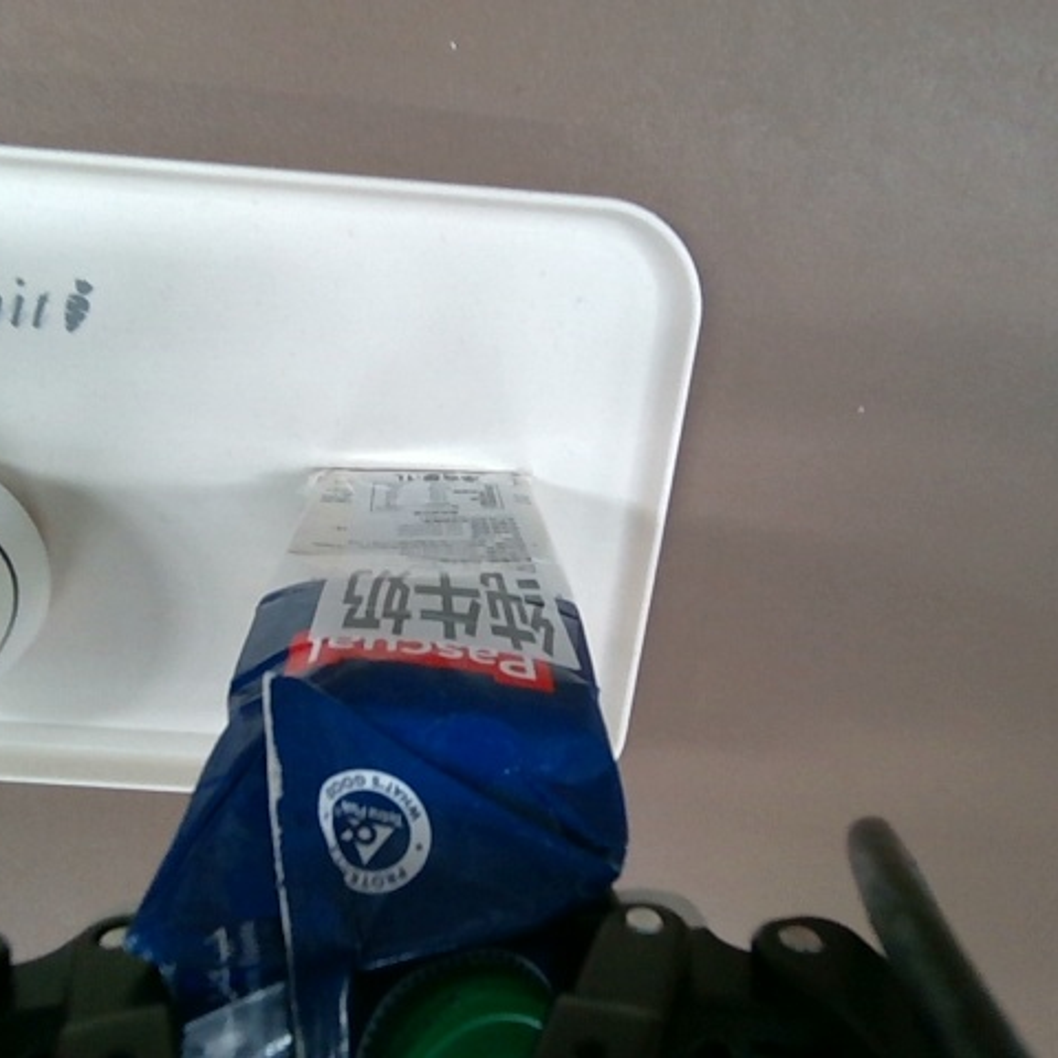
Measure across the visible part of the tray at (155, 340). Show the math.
Real size ≈ 22.2 cm
Edges: (177, 786), (232, 167)
Apparent size = √((232 − 177)² + (786 − 167)²) = 621 px
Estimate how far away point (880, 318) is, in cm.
27.9
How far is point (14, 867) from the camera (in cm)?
34.7
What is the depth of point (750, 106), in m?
0.255
